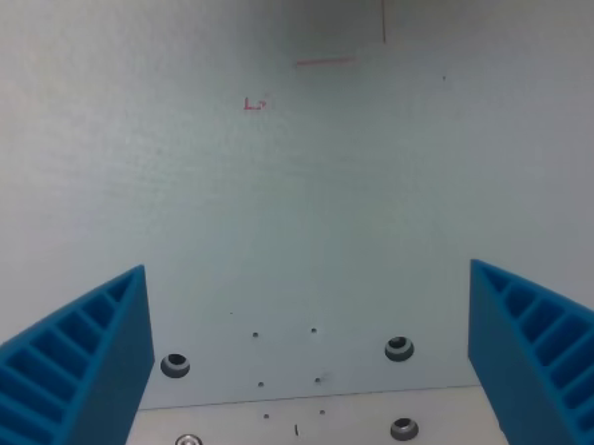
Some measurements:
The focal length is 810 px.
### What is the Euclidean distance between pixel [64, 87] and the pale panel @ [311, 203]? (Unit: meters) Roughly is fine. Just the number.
0.18

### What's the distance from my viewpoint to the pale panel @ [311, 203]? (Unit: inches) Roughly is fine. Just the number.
22

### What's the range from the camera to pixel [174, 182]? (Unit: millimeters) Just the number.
547

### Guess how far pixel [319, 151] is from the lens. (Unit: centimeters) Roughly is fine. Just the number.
54

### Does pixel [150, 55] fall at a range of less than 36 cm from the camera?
no

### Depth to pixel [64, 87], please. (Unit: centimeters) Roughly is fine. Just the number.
52

